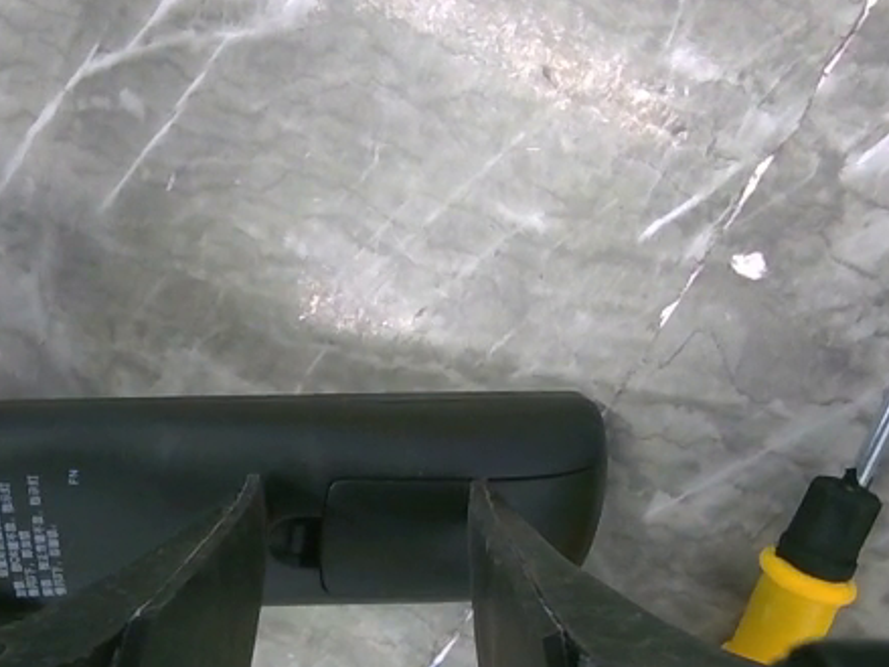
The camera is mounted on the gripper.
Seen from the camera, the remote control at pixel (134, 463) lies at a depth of 14.7 cm.
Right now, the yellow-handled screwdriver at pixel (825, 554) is 9.3 cm from the gripper tips.
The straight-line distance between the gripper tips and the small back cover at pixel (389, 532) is 1.1 cm.
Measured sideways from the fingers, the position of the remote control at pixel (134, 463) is 4.3 cm to the left.
